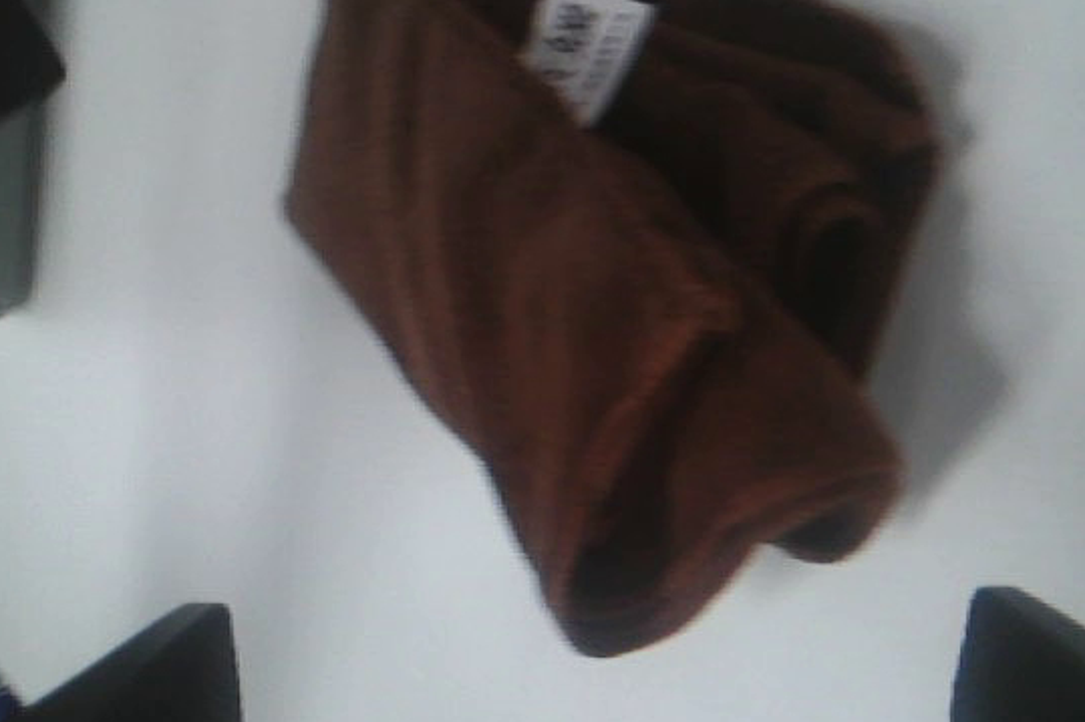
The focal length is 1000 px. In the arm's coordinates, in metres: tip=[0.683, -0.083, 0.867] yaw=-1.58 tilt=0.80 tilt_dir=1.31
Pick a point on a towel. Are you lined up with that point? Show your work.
Towel: at (612, 324)
Where the gripper would land if lowered straight down: (1001, 484)
Error right in the image ≈ -0.038 m
Error up in the image ≈ 0.036 m
Image right, in the arm's axes = (cos(yaw), sin(yaw)) = (cos(-1.58), sin(-1.58)) = (-0.009, -1.000)
Image up, in the arm's axes = (-sin(yaw), cos(yaw)) = (1.000, -0.009)
Move = error right × image right + error up × image up = -0.038 × (-0.009, -1.000) + 0.036 × (1.000, -0.009) = (0.036, 0.038) m
Target = tip + move = (0.683, -0.083) + (0.036, 0.038) = (0.719, -0.045) m
Distance to move = √(0.036² + 0.038²) = 0.052 m
Lined up (within 0.02 m)? 0.052 ≥ 0.02, so no
